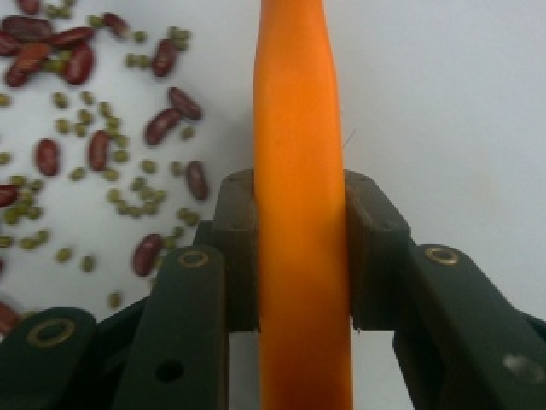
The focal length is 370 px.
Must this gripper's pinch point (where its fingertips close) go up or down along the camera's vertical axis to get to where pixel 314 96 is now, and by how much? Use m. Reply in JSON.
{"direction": "up", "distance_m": 0.029}

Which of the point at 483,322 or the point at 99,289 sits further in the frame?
the point at 99,289

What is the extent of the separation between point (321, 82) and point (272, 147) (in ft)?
0.058

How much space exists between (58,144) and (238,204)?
0.090 meters

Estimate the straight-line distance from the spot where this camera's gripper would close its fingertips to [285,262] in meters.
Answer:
0.036

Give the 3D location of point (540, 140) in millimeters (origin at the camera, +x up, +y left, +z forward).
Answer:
(35, -144, 200)

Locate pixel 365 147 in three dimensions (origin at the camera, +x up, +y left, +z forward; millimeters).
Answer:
(26, -42, 169)

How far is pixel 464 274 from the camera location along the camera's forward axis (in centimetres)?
6.6

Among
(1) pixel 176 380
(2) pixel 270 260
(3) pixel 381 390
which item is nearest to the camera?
(1) pixel 176 380

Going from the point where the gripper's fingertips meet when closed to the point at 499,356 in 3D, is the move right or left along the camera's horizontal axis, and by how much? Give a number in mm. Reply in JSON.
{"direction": "right", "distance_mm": 22}

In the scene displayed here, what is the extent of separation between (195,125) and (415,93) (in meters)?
0.109

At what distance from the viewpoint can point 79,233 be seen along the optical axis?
5.13 inches

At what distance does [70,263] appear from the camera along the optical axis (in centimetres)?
12.8

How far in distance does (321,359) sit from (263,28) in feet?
0.238

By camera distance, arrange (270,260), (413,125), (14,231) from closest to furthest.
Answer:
(270,260), (14,231), (413,125)

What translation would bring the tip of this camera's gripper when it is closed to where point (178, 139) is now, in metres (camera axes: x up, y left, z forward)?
(0.032, 0.044, 0.032)

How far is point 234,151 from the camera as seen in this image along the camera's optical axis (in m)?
0.151

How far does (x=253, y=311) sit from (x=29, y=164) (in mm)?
104

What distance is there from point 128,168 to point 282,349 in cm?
9.3

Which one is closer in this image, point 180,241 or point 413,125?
point 180,241

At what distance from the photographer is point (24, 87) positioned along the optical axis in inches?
5.20

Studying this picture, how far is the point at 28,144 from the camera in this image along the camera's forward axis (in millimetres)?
130

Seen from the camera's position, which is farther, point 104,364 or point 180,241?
point 180,241

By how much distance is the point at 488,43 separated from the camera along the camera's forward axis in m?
0.201

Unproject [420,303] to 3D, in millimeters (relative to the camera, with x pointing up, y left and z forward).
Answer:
(-17, -26, 64)

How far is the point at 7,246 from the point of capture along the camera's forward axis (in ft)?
0.403

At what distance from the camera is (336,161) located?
0.260ft
